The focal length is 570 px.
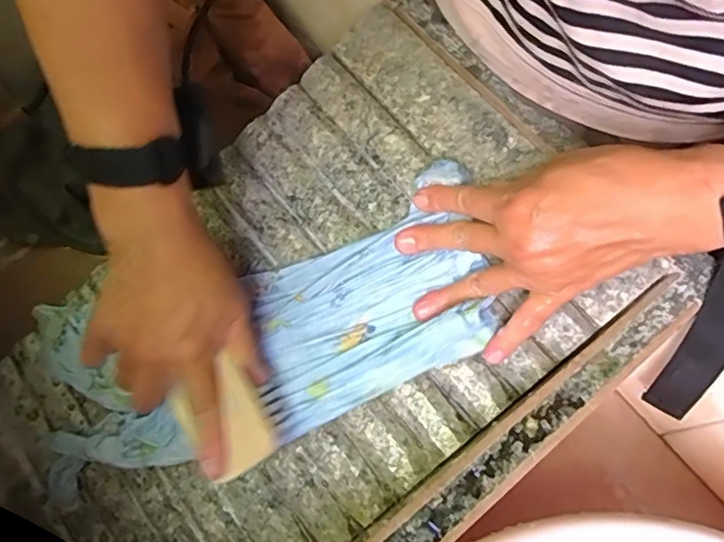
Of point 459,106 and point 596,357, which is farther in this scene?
point 459,106

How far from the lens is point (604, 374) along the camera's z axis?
36.5 centimetres

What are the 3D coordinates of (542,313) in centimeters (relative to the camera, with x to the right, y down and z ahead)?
(11.6, 2.7, 36.7)

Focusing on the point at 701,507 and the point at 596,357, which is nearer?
the point at 596,357

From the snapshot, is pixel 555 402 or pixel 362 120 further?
pixel 362 120

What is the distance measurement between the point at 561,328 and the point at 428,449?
124 mm

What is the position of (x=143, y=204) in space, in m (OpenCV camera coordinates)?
(-0.131, -0.040, 0.345)

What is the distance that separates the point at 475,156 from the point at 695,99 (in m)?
0.15

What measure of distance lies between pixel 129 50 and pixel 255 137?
0.551 ft

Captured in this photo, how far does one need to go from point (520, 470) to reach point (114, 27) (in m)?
0.34

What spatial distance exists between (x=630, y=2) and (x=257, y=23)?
359 mm

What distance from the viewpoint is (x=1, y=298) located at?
0.58 metres

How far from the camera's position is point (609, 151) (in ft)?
1.04

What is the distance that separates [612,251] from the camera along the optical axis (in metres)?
0.33

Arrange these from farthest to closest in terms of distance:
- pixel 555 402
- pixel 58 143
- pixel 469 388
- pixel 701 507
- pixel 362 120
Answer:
pixel 58 143 > pixel 701 507 > pixel 362 120 > pixel 469 388 > pixel 555 402

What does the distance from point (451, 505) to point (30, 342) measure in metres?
0.37

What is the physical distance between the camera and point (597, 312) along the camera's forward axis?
386 millimetres

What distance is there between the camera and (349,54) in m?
0.46

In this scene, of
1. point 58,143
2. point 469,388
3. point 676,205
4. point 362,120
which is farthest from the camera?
point 58,143

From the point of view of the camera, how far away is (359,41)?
18.12 inches

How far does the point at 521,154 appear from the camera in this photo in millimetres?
414

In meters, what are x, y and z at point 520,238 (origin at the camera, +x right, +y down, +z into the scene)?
(0.095, -0.020, 0.344)

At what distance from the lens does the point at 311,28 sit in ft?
2.00
